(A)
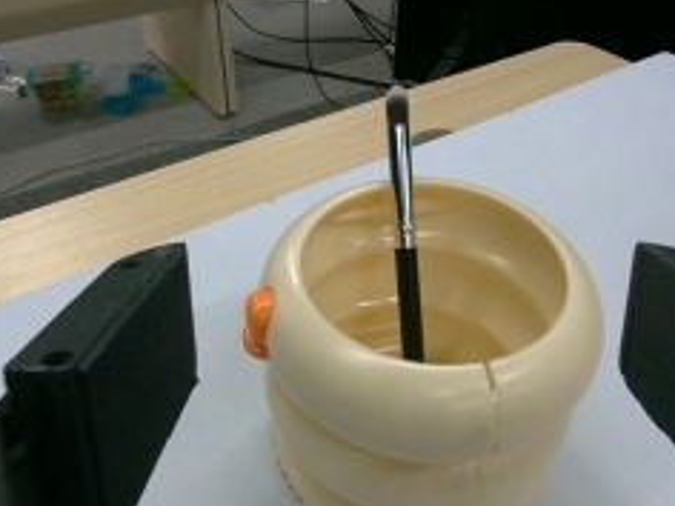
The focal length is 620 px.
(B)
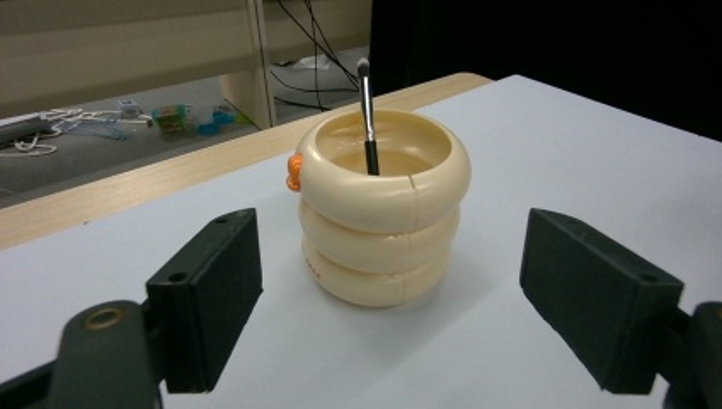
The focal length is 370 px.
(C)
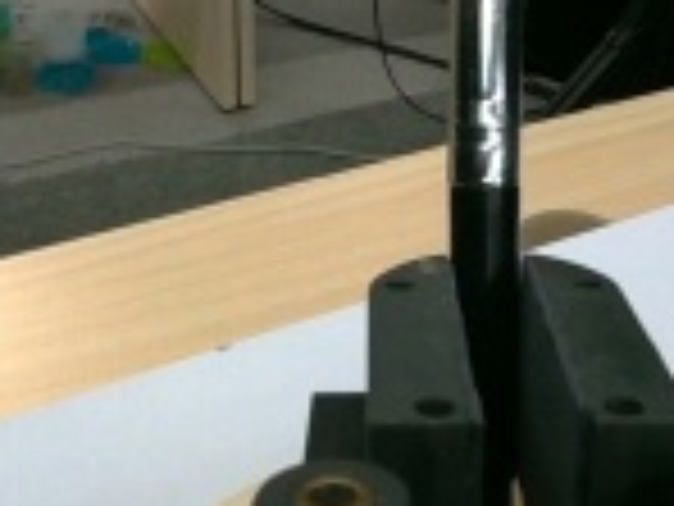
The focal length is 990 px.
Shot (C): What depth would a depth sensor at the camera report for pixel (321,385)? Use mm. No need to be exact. It's about 289 mm away.
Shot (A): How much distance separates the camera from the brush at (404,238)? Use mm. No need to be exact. Roughly 204 mm from the viewpoint.
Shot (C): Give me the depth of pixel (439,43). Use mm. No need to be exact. 1942 mm, roughly.
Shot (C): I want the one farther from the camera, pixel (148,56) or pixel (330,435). It's pixel (148,56).
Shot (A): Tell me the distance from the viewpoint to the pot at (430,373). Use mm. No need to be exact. 152 mm from the camera.
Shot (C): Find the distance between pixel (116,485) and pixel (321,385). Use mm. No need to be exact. I get 64 mm.
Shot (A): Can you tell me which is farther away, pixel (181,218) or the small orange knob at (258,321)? It would be pixel (181,218).
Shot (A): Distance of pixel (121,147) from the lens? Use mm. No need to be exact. Around 1633 mm.
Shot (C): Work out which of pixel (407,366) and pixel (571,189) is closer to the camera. That's pixel (407,366).
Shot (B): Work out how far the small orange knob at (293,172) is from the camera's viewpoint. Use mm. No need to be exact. 205 mm or so.
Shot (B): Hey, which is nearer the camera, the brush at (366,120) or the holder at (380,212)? The holder is nearer.
